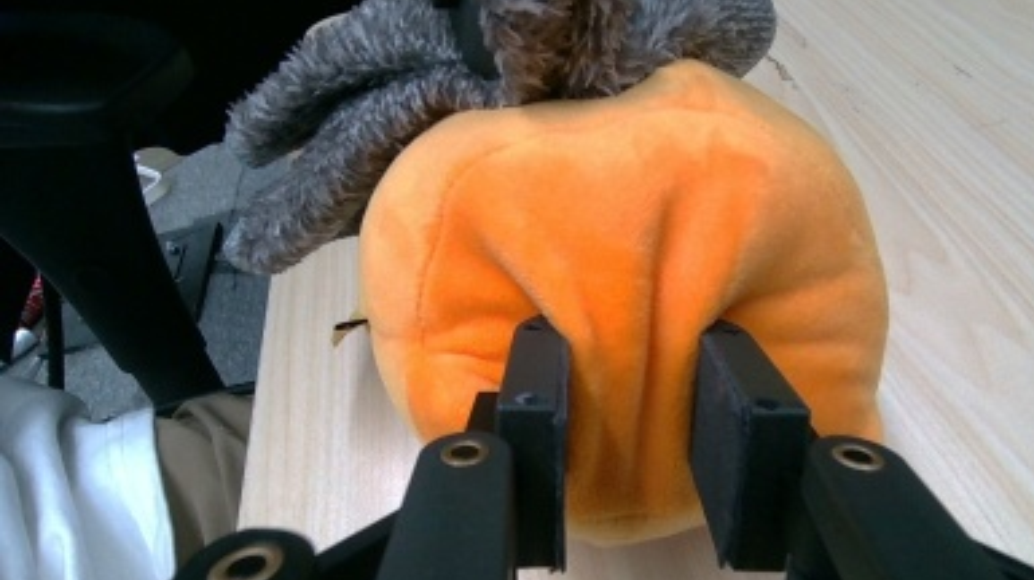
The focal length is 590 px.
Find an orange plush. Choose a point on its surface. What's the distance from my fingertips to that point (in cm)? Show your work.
Where the fingertips would meet: pixel (615, 351), depth ≈ 11.2 cm
Orange plush: pixel (645, 213), depth ≈ 8.8 cm
Ahead = object depth - fingertip depth = 8.8 - 11.2 = -2.4 cm
Right of the fingertips ≈ 0.3 cm
Down from the fingertips ≈ -2.2 cm
Distance = sqrt(ahead^2 + right^2 + down^2) = sqrt((-2.4)^2 + 0.3^2 + (-2.2)^2) = 3.3 cm
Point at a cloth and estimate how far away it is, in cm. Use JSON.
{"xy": [84, 519], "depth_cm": 24.7}
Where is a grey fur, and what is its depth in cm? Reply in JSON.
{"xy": [374, 79], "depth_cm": 13.2}
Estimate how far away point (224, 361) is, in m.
1.08
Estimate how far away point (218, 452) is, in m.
0.28
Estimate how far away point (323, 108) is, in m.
0.14
